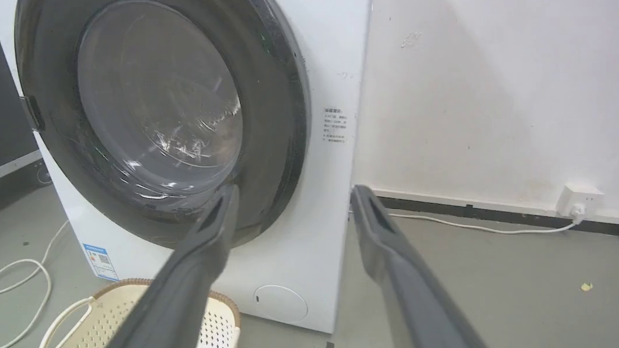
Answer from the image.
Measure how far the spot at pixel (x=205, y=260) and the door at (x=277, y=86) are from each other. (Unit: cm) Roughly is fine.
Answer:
About 28 cm
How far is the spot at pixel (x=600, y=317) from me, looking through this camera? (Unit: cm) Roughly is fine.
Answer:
About 67 cm
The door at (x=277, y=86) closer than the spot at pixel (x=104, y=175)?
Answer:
Yes
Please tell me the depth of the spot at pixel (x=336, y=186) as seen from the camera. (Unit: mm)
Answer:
About 423 mm
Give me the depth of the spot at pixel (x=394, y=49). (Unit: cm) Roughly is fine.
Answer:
About 82 cm
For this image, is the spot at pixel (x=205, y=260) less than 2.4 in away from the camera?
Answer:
No
